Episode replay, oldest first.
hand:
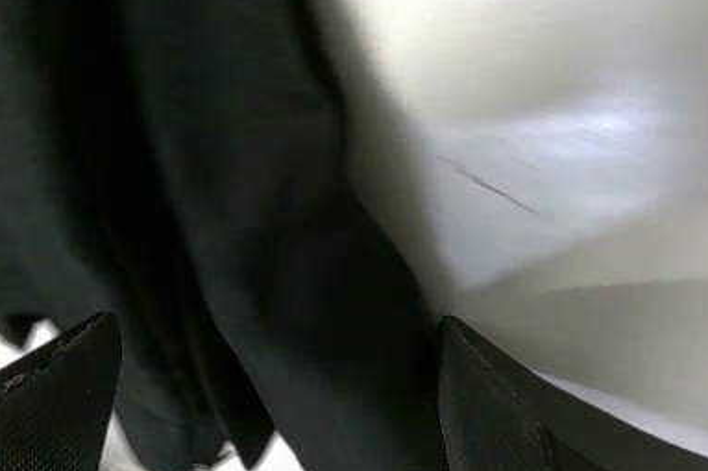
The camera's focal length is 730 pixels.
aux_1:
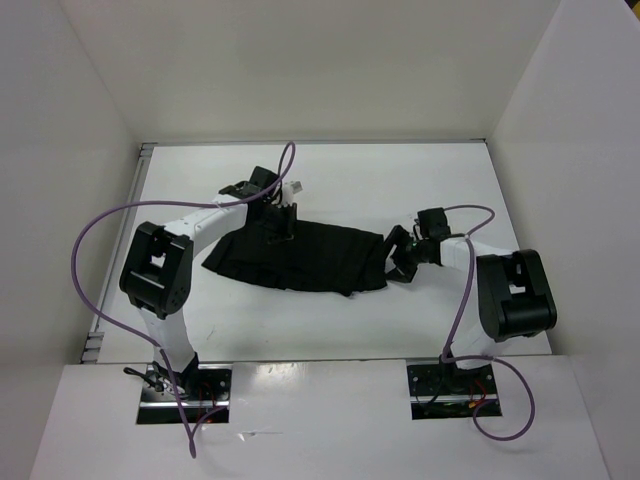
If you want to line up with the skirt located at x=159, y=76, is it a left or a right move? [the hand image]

left

